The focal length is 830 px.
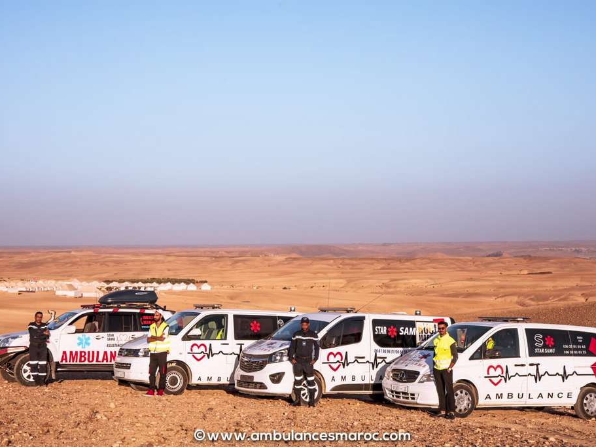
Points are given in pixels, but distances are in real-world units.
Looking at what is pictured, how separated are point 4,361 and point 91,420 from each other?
20.3 feet

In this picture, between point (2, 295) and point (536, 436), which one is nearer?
point (536, 436)

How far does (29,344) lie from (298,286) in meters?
47.4

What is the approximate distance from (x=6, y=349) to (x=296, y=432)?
27.9 feet

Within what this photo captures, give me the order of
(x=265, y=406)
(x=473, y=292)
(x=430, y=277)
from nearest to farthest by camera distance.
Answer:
(x=265, y=406) < (x=473, y=292) < (x=430, y=277)

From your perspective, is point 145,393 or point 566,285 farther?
point 566,285

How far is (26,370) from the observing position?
17264mm

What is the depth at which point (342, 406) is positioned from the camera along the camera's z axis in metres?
14.8

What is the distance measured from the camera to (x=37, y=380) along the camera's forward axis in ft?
55.0

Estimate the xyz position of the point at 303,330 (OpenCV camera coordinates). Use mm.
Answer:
(91, 1862, 14414)

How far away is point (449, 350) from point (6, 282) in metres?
48.5

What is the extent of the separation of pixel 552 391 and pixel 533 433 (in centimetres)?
310

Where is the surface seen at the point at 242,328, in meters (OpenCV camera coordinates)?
(-1.11, 2.11, 16.54)

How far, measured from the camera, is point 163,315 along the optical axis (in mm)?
17875

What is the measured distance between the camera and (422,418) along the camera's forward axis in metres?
13.2

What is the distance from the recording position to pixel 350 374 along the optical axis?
599 inches

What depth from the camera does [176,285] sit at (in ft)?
175

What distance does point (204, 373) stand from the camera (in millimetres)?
16088

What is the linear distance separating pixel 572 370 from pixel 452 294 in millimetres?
38840

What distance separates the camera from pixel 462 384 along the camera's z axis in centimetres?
1400

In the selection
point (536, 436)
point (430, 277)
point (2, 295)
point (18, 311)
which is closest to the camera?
point (536, 436)

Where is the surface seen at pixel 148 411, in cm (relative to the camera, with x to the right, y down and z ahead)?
(-238, 299, 1311)

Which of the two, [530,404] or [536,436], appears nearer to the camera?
[536,436]
